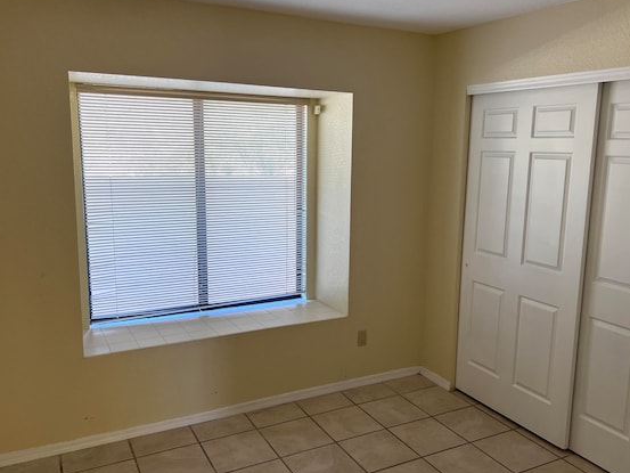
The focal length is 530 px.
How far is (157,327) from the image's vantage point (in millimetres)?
3309

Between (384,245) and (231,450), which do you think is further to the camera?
(384,245)

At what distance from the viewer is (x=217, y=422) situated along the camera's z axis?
319 centimetres

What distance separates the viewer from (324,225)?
3797 millimetres

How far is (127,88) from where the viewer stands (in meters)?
3.15

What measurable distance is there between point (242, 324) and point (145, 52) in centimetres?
168

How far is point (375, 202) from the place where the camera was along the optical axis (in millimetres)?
3564

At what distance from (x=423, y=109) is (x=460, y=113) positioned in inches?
11.9

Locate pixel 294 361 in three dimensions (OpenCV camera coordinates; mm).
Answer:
(-132, 813, 3438)

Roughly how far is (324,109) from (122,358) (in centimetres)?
206

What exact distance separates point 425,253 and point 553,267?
1.05 meters

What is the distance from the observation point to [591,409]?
2.75 m

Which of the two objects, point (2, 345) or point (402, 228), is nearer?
point (2, 345)

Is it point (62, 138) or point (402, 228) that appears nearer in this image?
point (62, 138)

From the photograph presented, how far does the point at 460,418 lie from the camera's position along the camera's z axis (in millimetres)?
3254

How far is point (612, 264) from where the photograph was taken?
2.60 metres

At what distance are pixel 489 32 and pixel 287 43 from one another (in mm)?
1213

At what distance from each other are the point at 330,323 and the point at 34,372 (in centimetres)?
173

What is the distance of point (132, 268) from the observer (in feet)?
10.9

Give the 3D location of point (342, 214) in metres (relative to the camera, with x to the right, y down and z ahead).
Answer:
(0.19, -0.15, 3.57)

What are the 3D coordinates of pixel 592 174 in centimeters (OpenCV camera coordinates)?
(141, -31, 265)
